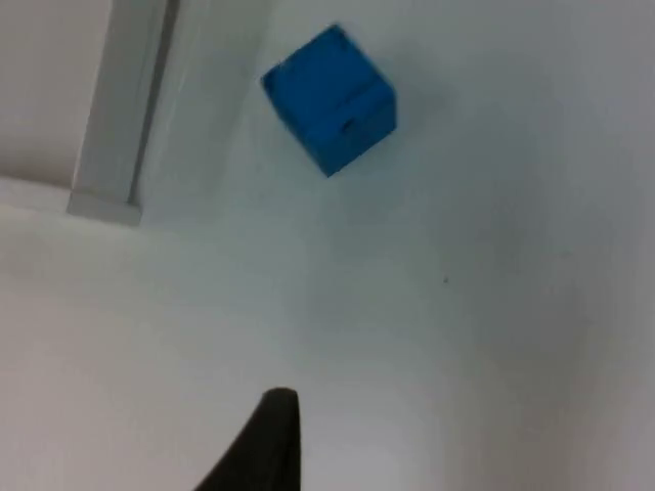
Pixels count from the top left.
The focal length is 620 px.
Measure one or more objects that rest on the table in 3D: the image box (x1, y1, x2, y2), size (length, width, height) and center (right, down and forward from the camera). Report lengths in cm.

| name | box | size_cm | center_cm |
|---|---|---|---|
| blue cube | [262, 26, 396, 176] | [5.0, 5.0, 4.8] | [0.2, -7.0, 33.0] |

